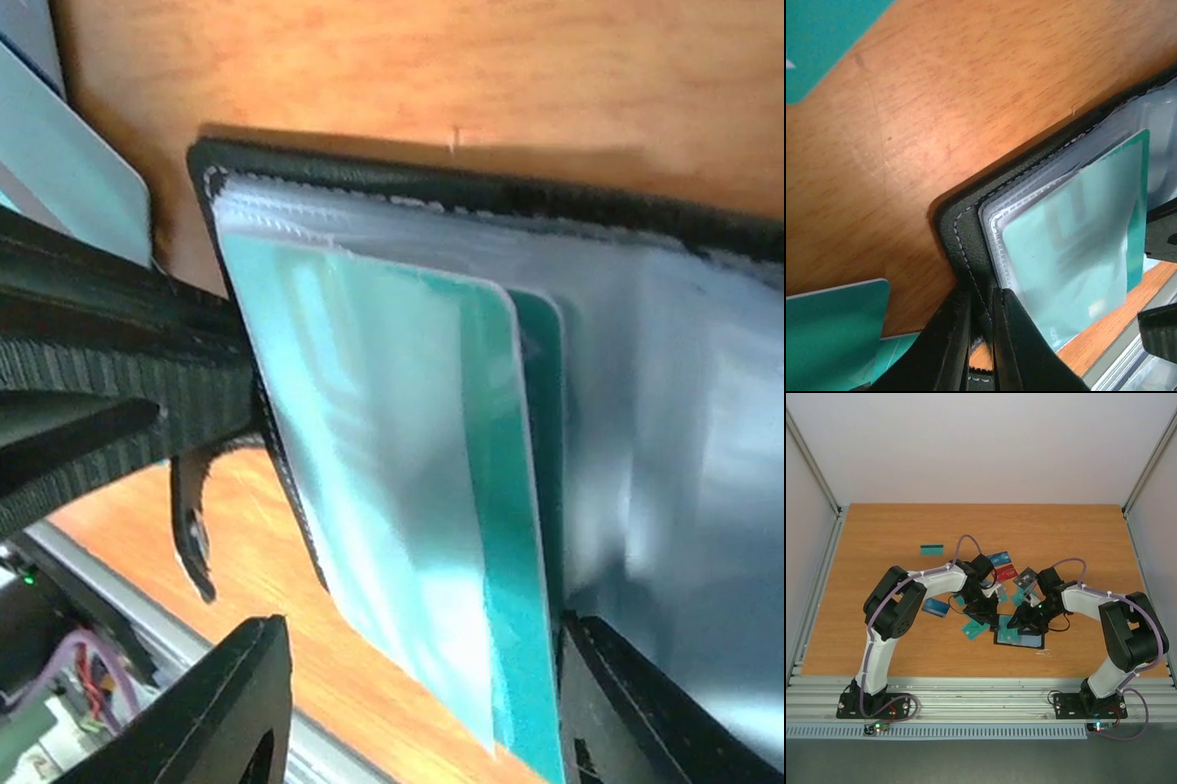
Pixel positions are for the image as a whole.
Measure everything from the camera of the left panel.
Q1. The gripper should point straight at the teal card located at column 389, row 450. How far must it move in each in-plane direction?
A1. left: 0.5 centimetres, up: 2.5 centimetres

Q2. What's the approach-axis offset to the teal card located at column 389, row 450 from the fingertips?
A2. about 1.4 centimetres

